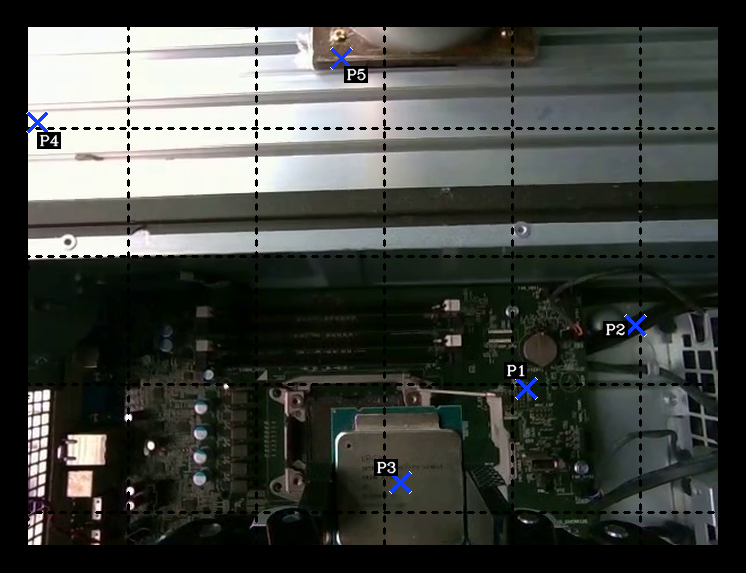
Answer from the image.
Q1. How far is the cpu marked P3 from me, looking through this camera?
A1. 5.6 inches

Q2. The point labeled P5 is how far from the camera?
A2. 12.4 inches

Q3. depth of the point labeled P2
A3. 11.2 inches

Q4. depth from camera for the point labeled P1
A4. 10.8 inches

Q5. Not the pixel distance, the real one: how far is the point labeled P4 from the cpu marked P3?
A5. 14.2 inches

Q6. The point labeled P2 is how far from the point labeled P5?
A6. 10.5 inches

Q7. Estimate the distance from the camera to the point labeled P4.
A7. 12.7 inches

